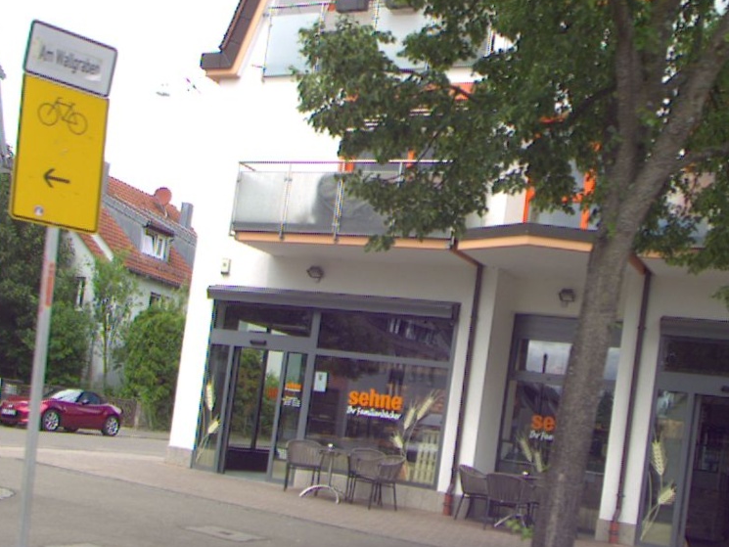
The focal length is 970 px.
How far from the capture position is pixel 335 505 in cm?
1344

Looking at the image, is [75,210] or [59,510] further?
[59,510]

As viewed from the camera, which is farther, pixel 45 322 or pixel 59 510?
pixel 45 322

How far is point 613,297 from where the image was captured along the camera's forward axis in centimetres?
613

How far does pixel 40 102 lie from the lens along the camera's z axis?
442 cm

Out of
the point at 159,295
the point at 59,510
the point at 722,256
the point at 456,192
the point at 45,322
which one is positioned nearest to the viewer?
the point at 456,192

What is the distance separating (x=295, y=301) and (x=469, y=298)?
292 cm

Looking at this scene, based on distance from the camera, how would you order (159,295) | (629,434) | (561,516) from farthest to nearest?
1. (159,295)
2. (629,434)
3. (561,516)

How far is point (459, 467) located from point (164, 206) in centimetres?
3792

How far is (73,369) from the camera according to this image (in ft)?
124

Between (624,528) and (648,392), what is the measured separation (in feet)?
5.99

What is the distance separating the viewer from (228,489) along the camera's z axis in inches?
535

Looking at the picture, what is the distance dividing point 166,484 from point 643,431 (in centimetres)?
664

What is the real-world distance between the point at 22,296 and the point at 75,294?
2.32 metres

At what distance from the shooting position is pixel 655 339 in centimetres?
1325

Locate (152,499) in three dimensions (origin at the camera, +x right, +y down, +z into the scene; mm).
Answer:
(-2530, 2585, 11328)

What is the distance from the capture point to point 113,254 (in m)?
40.6

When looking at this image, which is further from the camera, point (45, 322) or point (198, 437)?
point (45, 322)

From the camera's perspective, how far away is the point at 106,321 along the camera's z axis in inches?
1431

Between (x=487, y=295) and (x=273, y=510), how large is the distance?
4.77 m

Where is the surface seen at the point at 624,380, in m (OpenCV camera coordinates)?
(3.64, 1.43, 13.33)

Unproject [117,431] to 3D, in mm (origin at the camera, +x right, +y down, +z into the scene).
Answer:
(-7177, 4429, 27988)

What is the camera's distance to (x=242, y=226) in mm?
15329
